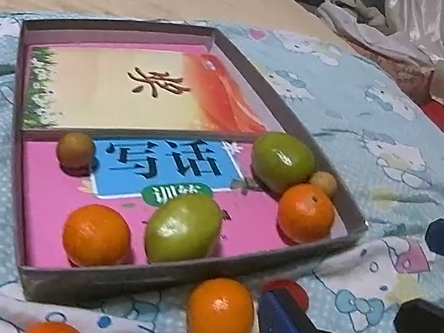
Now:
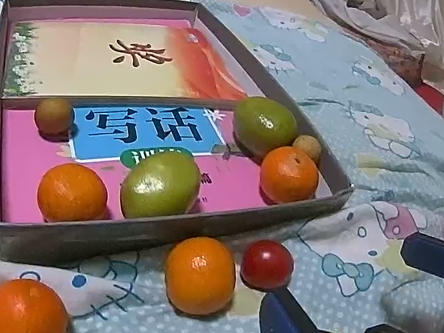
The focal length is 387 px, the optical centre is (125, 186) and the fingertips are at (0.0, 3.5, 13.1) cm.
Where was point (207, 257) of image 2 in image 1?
[228, 299]
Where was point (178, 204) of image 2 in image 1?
[200, 247]
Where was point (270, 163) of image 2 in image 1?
[288, 201]
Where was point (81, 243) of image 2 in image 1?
[107, 285]
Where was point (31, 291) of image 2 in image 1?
out of view
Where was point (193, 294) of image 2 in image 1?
out of view
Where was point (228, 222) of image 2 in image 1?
[247, 263]
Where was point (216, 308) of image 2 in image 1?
out of view
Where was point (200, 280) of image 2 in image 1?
[220, 320]
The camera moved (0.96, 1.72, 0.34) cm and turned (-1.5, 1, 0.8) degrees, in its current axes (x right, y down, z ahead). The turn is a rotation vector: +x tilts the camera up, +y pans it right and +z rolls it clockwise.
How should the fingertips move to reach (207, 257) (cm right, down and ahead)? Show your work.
Match in image 1: (228, 299)
Lens distortion: too large to triangulate
Depth ≈ 18.6 cm
Right of the camera ≈ 4.1 cm
Down from the camera ≈ 3.5 cm
From the fingertips = (right, down, depth) - fingertips = (4.1, 3.5, 18.6) - (0.0, 3.5, 13.1) = (4.1, 0.0, 5.5) cm
Between the fingers? no
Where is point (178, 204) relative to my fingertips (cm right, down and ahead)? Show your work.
Match in image 1: (200, 247)
Lens distortion: small
With the camera's turn undone = (200, 247) rotated by (1.5, -1, -0.8) degrees = (194, 235)
Parallax in y = 235 - 204 = 31 px
Pixels from centre = 235 - 186 = 49 px
Depth = (focal length * move down - pixels from centre * move ahead) / parallax = (387 * 1.72 - 49 * 0.34) / 31 = (665.64 - 16.66) / 31 = 648.98 / 31 = 20.9 cm
Right of the camera = (x - centre x) * depth / focal length = (178 - 125) * 20.9 / 387 = 2.9 cm
Down from the camera = (y - centre y) * depth / focal length = (204 - 186) * 20.9 / 387 = 1.0 cm
From the fingertips = (right, down, depth) - fingertips = (2.9, 1.0, 20.9) - (0.0, 3.5, 13.1) = (2.9, -2.5, 7.8) cm
Between the fingers? no
